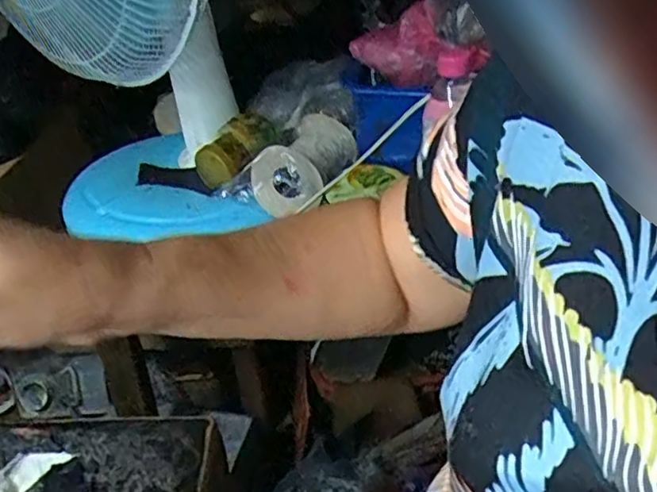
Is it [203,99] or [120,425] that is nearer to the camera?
[120,425]

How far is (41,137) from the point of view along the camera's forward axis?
952 millimetres

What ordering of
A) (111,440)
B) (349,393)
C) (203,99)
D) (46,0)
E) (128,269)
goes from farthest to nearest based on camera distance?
(349,393) → (203,99) → (46,0) → (111,440) → (128,269)

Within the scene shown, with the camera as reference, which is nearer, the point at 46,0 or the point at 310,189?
the point at 46,0

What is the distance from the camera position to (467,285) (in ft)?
1.13

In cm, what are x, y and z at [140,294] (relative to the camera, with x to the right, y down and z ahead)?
(-8.4, 2.2, 28.2)

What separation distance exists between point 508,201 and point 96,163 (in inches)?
26.75

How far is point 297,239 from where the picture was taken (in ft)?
1.21

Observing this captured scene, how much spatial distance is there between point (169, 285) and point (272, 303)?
0.07 m

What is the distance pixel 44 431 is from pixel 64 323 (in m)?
0.18

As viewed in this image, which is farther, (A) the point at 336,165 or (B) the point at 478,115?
(A) the point at 336,165

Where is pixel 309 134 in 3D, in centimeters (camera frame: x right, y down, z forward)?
(-2.2, -13.1, 74.2)

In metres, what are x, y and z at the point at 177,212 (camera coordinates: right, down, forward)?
(-0.167, -0.037, 0.701)

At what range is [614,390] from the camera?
21.4 cm

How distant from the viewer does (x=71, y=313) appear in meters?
0.26

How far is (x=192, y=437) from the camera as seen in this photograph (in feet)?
1.29

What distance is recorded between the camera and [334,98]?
78.3 cm

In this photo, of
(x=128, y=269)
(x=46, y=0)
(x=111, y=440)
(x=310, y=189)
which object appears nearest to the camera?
(x=128, y=269)

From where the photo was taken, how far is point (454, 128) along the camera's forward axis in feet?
1.01

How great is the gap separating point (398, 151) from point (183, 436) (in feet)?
1.45

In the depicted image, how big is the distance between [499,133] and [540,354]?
0.09 m

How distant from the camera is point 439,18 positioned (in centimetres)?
65.6

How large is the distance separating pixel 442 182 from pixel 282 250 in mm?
99
